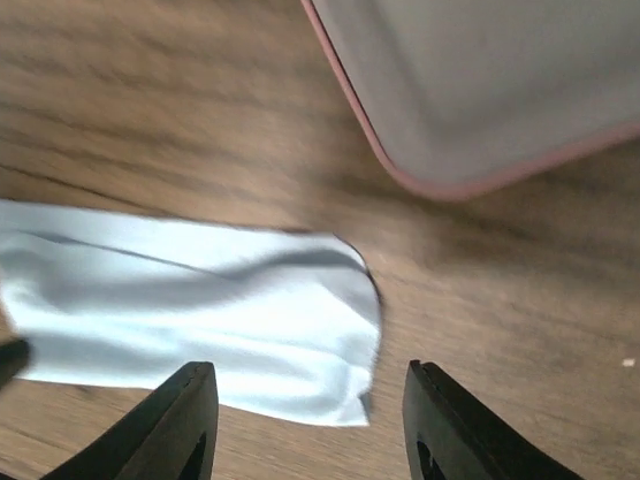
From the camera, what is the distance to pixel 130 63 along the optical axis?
0.367 ft

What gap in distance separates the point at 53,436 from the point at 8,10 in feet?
0.581

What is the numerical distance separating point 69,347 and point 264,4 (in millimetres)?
143

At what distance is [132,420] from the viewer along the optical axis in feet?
0.221

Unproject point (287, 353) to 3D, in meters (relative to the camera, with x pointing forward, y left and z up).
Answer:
(0.138, 0.010, -0.035)

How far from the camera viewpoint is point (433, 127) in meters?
0.099

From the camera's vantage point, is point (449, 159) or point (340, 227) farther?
point (340, 227)

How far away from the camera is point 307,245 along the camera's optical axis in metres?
0.123

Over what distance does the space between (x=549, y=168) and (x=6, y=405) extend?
234 millimetres

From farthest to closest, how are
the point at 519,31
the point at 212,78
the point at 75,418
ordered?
the point at 75,418 > the point at 212,78 > the point at 519,31

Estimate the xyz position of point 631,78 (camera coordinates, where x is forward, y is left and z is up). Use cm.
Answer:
(8.6, -5.9, 3.1)

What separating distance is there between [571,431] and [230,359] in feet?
0.337

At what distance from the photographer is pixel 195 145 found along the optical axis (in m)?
0.118

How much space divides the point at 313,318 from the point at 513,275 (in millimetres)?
54

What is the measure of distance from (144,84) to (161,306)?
70 millimetres

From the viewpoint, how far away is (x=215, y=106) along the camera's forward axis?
11.2cm

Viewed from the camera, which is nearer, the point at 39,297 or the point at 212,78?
the point at 212,78

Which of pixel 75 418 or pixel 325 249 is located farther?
pixel 75 418

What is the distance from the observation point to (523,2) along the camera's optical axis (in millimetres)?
86

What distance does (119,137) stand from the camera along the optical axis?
0.402ft

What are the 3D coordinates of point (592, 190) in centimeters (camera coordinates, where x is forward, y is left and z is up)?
(10.1, -6.0, 1.1)

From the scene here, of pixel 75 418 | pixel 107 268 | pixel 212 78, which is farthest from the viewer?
pixel 75 418

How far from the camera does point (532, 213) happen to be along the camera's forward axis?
0.106m
